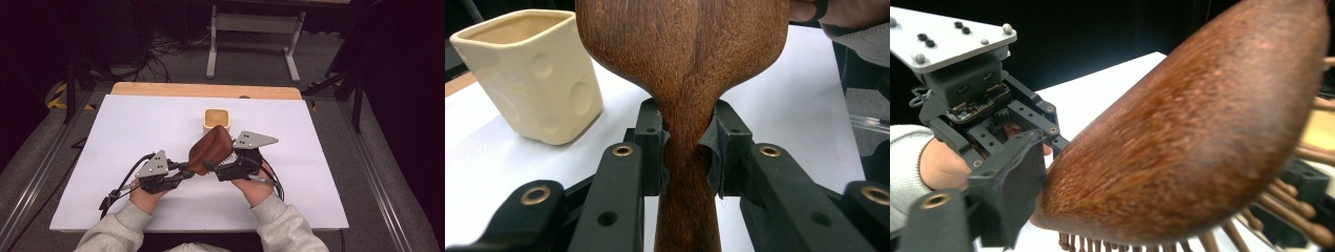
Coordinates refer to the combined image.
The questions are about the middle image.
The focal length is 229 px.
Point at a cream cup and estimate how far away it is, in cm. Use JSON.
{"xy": [529, 73], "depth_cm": 17.7}
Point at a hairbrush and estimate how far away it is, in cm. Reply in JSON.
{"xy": [688, 105], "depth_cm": 9.4}
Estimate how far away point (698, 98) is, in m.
0.094
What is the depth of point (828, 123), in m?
0.244
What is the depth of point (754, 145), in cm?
7.9
